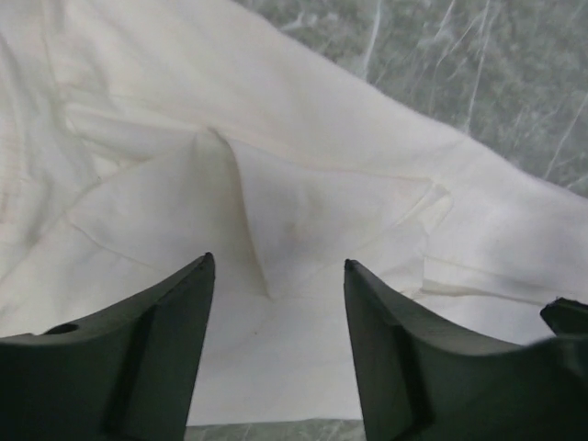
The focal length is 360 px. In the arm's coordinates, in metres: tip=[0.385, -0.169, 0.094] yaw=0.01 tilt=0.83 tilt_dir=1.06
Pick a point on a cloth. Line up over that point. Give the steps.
Cloth: at (172, 132)
Going straight down, the gripper lands at: (226, 233)
Gap right in the image ≈ -0.026 m
Gap up in the image ≈ 0.057 m
Image right, in the arm's axes = (cos(yaw), sin(yaw)) = (cos(0.01), sin(0.01)) = (1.000, 0.010)
Image up, in the arm's axes = (-sin(yaw), cos(yaw)) = (-0.010, 1.000)
Move = gap right × image right + gap up × image up = -0.026 × (1.000, 0.010) + 0.057 × (-0.010, 1.000) = (-0.027, 0.057) m
New position = tip + move = (0.385, -0.169) + (-0.027, 0.057) = (0.358, -0.112) m
Length of the move = √((-0.027)² + 0.057²) = 0.063 m
Lined up already (within 0.02 m)? 0.063 ≥ 0.02, so no
